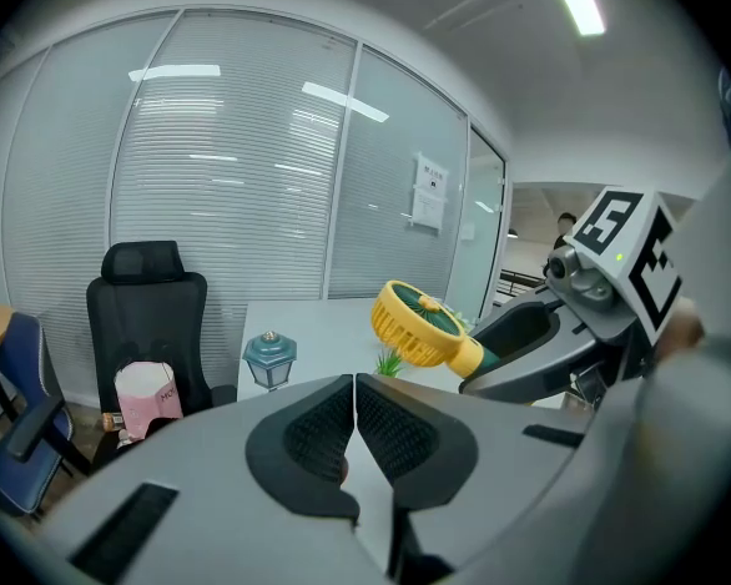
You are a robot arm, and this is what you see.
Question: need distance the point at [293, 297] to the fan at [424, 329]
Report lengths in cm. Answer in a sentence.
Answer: The actual distance between the point at [293, 297] and the fan at [424, 329] is close to 91.5cm.

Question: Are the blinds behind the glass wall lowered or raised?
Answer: The blinds are lowered.

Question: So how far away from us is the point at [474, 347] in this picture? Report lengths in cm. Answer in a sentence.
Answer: The camera is separated from the point at [474, 347] by 13.3cm.

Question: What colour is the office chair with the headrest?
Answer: Black.

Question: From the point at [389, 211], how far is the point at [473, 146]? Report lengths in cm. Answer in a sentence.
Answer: A straight line from the point at [389, 211] to the point at [473, 146] would be 138.3cm long.

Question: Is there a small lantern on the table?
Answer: Yes, there is a small lantern on the table.

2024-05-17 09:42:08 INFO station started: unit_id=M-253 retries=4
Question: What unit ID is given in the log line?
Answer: M-253

